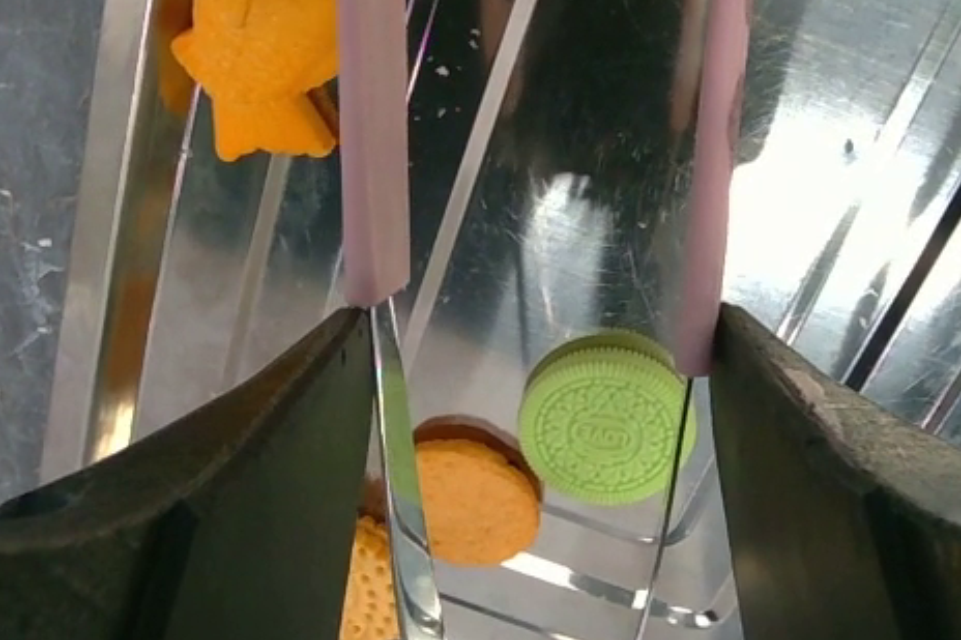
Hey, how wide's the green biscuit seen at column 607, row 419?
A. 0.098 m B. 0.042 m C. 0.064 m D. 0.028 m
B.
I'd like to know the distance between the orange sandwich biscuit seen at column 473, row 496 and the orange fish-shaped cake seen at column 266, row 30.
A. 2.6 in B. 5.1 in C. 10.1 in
B.
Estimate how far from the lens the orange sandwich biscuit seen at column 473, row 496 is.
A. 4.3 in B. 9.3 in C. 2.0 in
B.
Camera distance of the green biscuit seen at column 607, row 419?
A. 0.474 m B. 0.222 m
B.
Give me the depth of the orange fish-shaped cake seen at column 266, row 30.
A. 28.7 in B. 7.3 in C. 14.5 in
B.
